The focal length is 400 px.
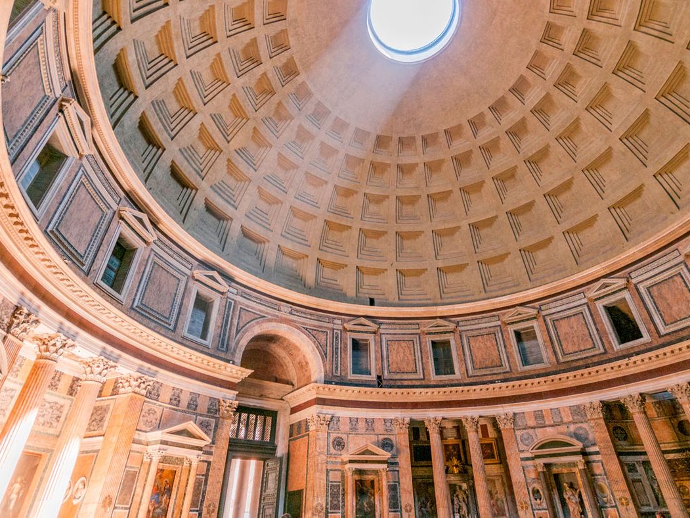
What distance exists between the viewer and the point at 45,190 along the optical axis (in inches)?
428

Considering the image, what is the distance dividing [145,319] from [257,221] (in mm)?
8487

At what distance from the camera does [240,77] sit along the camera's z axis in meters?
18.8

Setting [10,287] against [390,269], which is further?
[390,269]

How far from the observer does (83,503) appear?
461 inches

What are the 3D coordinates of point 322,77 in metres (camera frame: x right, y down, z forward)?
(-1.22, -9.72, 21.55)

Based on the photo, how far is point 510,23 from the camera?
64.4ft

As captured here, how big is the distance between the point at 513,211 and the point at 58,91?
813 inches

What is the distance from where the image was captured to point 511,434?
17967 mm

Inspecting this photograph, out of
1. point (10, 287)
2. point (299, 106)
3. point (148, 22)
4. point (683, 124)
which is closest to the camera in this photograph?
point (10, 287)

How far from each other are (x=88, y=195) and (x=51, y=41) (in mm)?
4260

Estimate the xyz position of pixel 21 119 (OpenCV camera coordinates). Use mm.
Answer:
(-7579, -3271, 9564)

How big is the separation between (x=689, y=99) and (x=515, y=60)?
25.4 ft

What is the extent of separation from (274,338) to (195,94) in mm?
11780

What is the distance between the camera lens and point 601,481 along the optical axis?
1552cm

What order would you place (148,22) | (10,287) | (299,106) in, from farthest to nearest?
(299,106) → (148,22) → (10,287)

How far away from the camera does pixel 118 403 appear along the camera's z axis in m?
13.3

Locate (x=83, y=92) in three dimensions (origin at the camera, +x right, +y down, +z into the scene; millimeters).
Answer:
(-7613, -4855, 11869)

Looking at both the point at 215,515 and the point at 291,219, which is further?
the point at 291,219

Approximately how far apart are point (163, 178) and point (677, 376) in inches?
852

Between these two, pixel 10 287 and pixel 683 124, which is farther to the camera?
pixel 683 124

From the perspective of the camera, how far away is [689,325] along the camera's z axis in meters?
15.4

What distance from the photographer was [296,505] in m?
17.4
